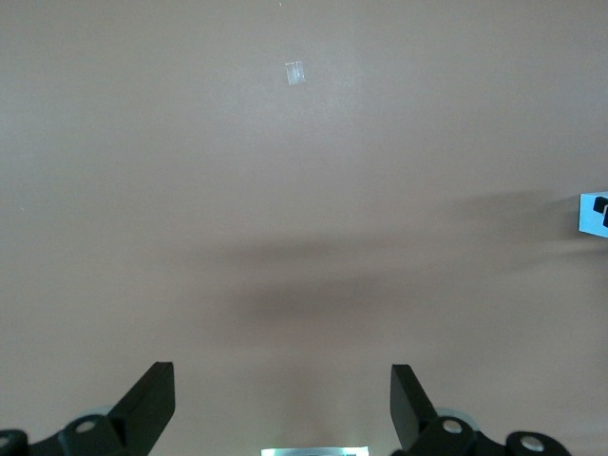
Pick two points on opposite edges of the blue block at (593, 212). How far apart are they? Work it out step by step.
Real size ≈ 6.2 cm
Edge pixels: (593, 193), (593, 234)
Size in the image = 234 − 193 = 41 px
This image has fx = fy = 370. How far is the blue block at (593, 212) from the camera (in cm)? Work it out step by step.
Depth = focal length × real size ÷ size in the image = 370 × 6.2 ÷ 41 = 56.0 cm
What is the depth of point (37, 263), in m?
0.593
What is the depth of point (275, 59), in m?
0.525
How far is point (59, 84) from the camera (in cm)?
53.4
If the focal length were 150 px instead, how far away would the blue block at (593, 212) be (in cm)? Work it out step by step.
Depth = focal length × real size ÷ size in the image = 150 × 6.2 ÷ 41 = 22.7 cm
